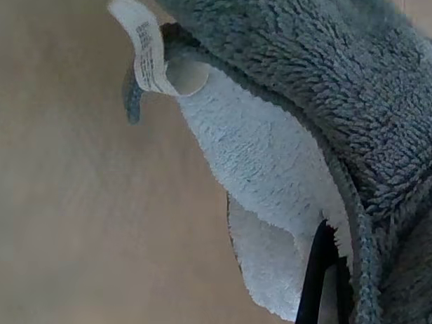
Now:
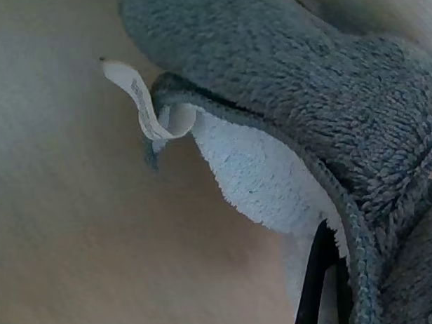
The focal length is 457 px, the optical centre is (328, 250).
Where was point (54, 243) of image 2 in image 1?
out of view
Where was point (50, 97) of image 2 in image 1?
out of view
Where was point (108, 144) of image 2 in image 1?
out of view
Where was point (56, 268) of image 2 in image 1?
out of view
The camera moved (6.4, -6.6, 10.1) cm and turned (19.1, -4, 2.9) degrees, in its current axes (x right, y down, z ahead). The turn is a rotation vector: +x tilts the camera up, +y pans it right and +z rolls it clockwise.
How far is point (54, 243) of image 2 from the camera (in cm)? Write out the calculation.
Match in image 1: out of view, so can't triangulate
Depth ~ 20.8 cm
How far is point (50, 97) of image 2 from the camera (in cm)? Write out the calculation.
Match in image 1: out of view, so can't triangulate
Depth ~ 19.9 cm
